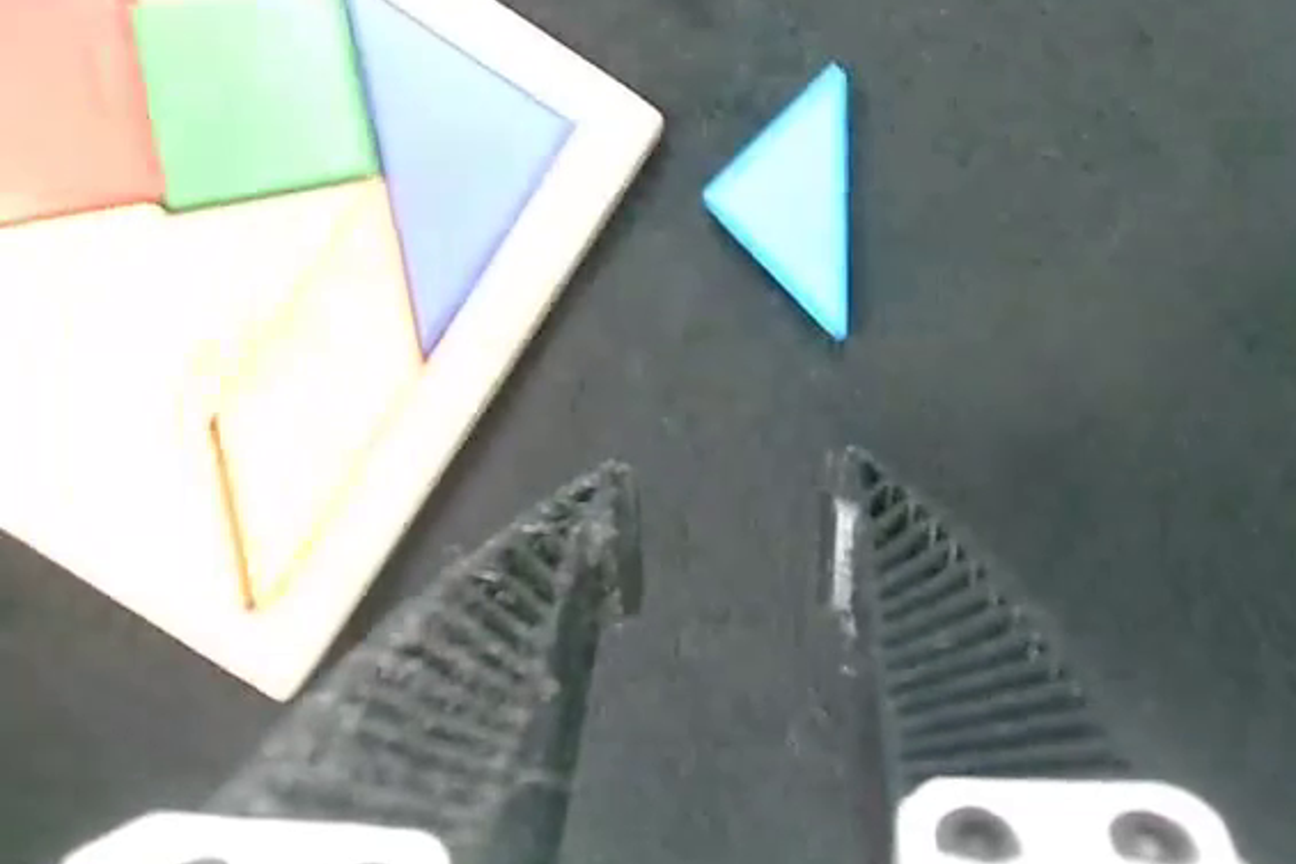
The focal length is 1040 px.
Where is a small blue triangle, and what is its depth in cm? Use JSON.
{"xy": [792, 202], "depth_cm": 18.6}
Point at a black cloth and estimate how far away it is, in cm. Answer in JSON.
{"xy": [1148, 170], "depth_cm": 19.9}
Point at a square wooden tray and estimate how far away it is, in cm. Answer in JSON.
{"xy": [602, 147], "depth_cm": 18.5}
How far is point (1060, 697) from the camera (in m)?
0.091
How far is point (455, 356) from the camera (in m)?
0.183
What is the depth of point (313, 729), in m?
0.087
